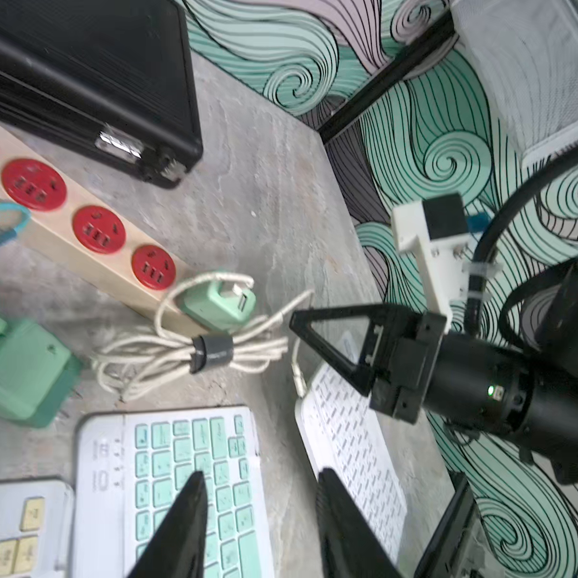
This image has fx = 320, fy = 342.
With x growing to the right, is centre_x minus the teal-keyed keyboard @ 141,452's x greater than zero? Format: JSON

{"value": "yes"}

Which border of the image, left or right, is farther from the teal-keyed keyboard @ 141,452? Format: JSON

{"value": "right"}

